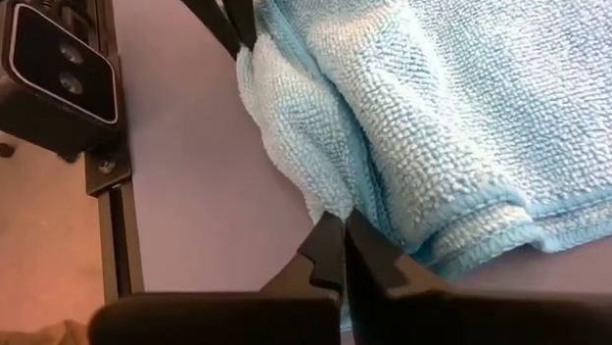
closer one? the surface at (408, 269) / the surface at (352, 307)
The surface at (408, 269).
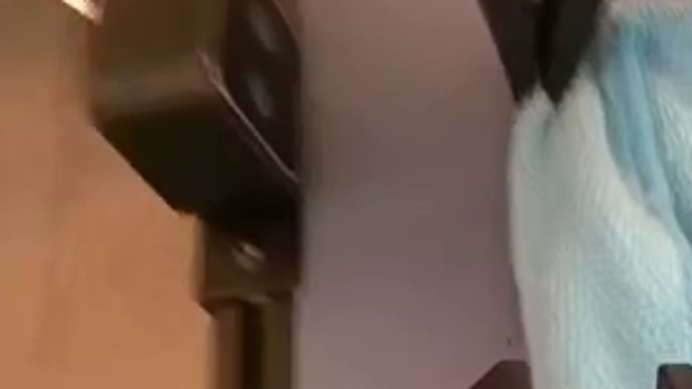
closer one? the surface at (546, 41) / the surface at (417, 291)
The surface at (546, 41).
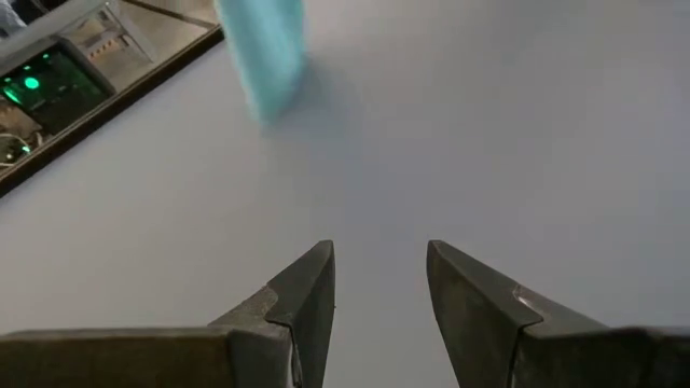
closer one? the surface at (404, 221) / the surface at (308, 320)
The surface at (308, 320).
